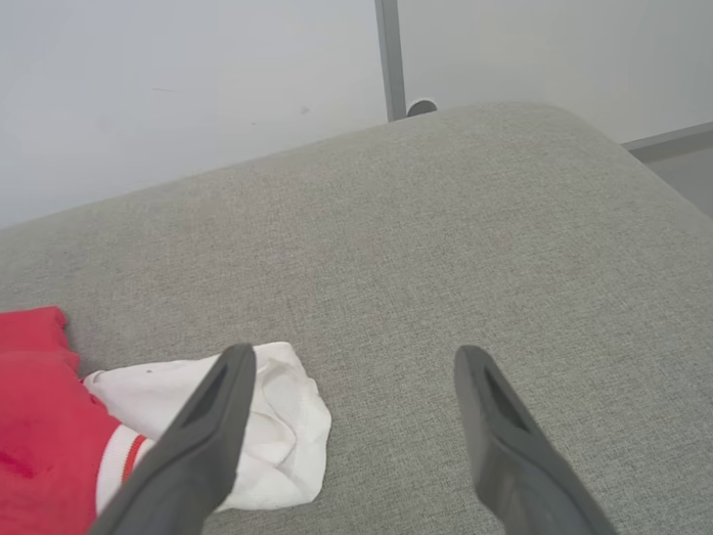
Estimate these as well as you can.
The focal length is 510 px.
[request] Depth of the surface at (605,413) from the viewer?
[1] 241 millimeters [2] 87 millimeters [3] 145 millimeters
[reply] 1
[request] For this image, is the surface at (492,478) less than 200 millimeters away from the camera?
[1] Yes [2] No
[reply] 1
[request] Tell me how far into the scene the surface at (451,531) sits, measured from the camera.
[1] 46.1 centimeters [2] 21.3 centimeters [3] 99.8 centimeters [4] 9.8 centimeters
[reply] 2
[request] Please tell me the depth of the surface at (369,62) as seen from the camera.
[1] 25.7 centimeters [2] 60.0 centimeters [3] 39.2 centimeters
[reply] 2
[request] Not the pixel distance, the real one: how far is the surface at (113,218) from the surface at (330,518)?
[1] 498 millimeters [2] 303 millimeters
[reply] 2
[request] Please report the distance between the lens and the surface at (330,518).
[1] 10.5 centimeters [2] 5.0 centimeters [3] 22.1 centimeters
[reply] 3
